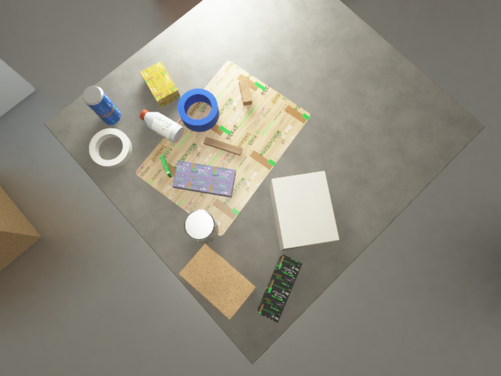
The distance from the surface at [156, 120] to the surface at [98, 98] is 15.3 cm.
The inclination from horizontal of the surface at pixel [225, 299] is 0°.
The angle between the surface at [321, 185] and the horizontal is 0°.
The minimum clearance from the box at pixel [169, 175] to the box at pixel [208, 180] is 1.0 cm.
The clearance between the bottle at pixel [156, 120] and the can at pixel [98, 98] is 6.3 cm.
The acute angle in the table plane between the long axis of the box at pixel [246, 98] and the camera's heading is 13°.
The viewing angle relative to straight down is 13°.
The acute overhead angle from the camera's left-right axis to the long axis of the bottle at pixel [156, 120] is 31°.
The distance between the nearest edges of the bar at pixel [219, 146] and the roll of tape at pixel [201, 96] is 2.0 cm.
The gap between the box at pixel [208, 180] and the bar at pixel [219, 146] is 4.9 cm.
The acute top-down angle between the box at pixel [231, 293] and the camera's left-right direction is 40°.
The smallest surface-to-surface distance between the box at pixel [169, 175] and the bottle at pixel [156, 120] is 4.7 cm.
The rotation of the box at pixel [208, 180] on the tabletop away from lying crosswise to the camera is 10°.
